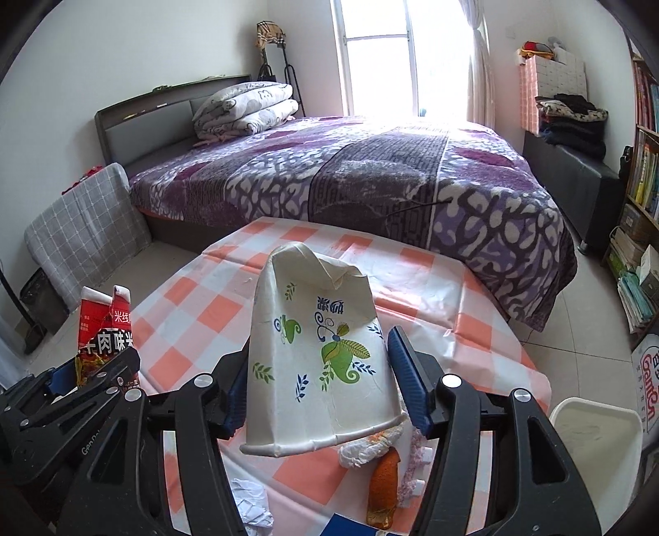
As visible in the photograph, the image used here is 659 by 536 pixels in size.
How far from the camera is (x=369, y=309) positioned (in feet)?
0.42

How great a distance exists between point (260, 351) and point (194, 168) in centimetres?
99.5

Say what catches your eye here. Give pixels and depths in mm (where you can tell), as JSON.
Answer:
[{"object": "table", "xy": [473, 288], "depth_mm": 345}, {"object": "crushed paper cup", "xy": [317, 358], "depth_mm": 103}, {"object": "white bin", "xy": [597, 437]}]

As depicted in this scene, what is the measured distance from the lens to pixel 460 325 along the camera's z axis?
287 mm

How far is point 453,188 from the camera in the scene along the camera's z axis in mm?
409

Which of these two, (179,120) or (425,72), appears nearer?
(179,120)

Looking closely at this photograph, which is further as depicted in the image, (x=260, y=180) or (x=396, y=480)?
(x=260, y=180)

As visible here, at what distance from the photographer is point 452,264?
387 mm

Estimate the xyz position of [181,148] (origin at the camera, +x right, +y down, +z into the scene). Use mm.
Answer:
(-1092, -890, 1485)

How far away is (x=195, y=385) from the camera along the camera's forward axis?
7.0 centimetres

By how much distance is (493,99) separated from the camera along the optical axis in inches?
56.65

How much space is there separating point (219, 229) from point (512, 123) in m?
2.41

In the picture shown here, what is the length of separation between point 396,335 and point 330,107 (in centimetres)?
277.8

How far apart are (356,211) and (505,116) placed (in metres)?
2.18

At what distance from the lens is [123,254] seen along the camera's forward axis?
1025 millimetres

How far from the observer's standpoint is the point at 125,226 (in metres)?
1.00

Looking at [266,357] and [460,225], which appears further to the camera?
[460,225]

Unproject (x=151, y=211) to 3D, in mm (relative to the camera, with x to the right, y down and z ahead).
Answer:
(-819, -266, 940)
